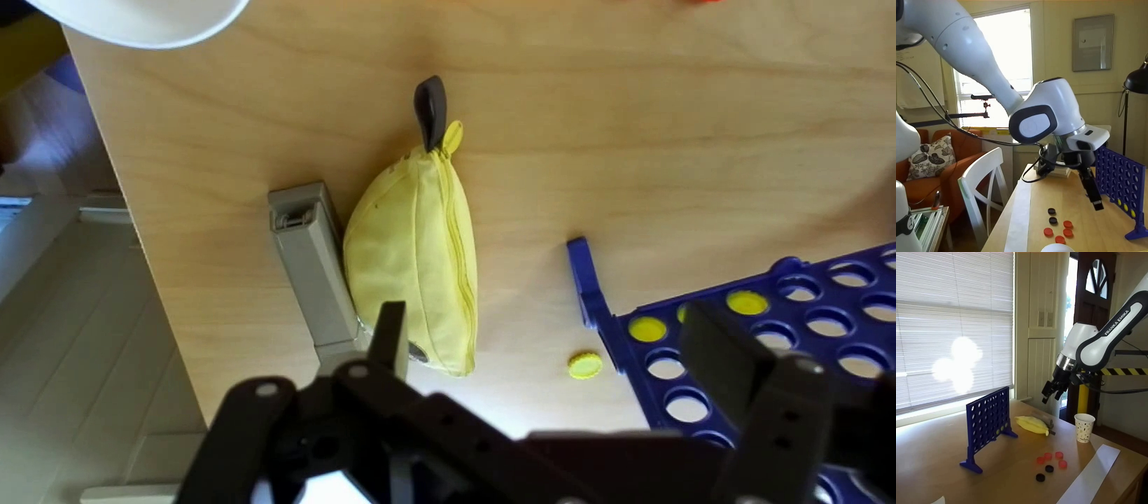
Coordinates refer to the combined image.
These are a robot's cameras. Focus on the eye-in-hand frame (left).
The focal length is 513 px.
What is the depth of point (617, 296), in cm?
43.4
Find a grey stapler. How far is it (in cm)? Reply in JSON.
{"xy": [315, 265], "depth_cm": 32.6}
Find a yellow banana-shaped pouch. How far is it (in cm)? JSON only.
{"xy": [413, 253], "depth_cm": 32.6}
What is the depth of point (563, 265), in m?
0.403
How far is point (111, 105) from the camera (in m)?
0.293
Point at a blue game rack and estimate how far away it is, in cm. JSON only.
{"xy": [610, 336], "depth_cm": 36.4}
